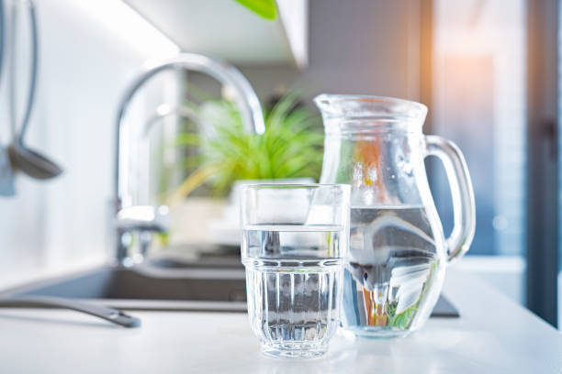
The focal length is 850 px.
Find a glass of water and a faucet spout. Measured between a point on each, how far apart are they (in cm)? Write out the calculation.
Glass of water: pixel (294, 263), depth ~ 63.4 cm
Faucet spout: pixel (137, 84), depth ~ 112.4 cm
Difference across the image ~ 27.8 cm
Depth difference = 112.4 - 63.4 = 49.0 cm
Straight-line distance = sqrt(difference across the image**2 + depth difference**2) = sqrt(27.8**2 + 49.0**2) = 56.3 cm
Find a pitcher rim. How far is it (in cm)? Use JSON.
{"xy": [374, 113], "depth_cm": 71.2}
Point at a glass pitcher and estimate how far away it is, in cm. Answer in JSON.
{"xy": [393, 210], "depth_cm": 69.2}
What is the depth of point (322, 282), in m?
0.640
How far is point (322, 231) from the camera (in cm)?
64.0
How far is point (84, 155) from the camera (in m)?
1.319
